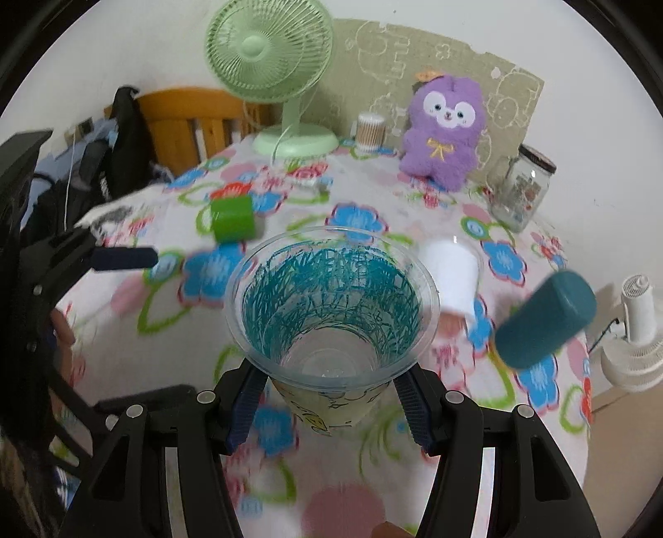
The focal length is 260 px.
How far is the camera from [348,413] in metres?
0.10

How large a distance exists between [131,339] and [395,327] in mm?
237

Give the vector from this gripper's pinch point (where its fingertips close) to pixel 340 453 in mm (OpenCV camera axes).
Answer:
(6, 87, 25)

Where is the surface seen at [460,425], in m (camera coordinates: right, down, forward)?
(0.038, 0.042, 0.059)

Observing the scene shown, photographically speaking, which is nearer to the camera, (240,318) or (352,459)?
(240,318)

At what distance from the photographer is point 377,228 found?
1.010 ft

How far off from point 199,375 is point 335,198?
0.28 metres

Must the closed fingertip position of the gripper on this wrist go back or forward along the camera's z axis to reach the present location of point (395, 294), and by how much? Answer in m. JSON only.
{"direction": "back", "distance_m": 0.020}

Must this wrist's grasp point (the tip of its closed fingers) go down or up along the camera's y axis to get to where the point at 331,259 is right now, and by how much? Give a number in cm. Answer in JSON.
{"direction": "up", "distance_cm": 4.7}

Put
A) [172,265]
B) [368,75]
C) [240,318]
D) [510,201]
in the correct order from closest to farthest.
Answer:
[240,318] → [172,265] → [510,201] → [368,75]

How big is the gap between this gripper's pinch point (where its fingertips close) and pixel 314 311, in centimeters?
2.4

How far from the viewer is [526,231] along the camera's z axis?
0.36 m

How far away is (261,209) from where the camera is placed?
315 millimetres

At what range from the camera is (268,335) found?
0.364 feet

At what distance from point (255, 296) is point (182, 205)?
309 millimetres

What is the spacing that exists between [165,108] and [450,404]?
955 millimetres

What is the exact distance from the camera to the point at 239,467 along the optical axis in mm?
139

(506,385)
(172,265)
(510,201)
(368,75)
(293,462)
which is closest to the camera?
(293,462)

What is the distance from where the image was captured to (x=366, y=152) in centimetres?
46.1

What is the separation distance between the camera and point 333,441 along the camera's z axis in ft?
0.52

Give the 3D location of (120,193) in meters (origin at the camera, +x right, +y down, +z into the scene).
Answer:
(-0.717, -0.306, 0.611)

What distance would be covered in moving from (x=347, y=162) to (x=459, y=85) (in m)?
0.27

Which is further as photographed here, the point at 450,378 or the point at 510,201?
the point at 510,201

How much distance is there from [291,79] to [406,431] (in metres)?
0.45

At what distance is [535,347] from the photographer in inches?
6.34

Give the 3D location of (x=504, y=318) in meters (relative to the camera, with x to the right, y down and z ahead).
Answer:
(0.196, 0.041, 0.237)

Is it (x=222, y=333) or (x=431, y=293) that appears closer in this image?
(x=431, y=293)
